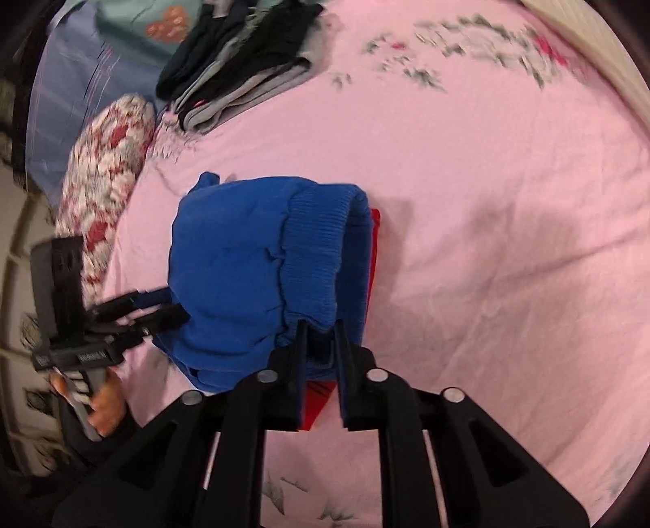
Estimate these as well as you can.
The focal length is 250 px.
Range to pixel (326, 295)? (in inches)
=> approx. 4.4 inches
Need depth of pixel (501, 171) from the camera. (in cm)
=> approx. 15.8 centimetres
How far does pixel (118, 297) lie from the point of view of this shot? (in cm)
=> approx. 19.8 centimetres
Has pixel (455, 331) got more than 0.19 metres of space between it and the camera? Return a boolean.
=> false
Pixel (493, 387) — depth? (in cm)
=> approx. 11.0 centimetres
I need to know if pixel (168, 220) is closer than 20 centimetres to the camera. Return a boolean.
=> false
